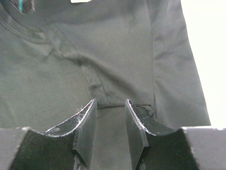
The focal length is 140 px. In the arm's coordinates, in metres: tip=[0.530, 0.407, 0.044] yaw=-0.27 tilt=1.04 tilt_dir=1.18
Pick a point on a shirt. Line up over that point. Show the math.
Shirt: pixel (106, 52)
Spot straight below the gripper: (107, 105)
Gap right in the image ≈ -0.001 m
Gap up in the image ≈ 0.067 m
Image right, in the arm's axes = (cos(yaw), sin(yaw)) = (cos(-0.27), sin(-0.27)) = (0.964, -0.267)
Image up, in the arm's axes = (-sin(yaw), cos(yaw)) = (0.267, 0.964)
Move = gap right * image right + gap up * image up = -0.001 * (0.964, -0.267) + 0.067 * (0.267, 0.964) = (0.017, 0.065) m
Target = tip + move = (0.530, 0.407) + (0.017, 0.065) = (0.547, 0.472) m
Length of the move = sqrt(0.017^2 + 0.065^2) = 0.067 m
Lined up to begin with (within 0.02 m)? 0.067 >= 0.02, so no
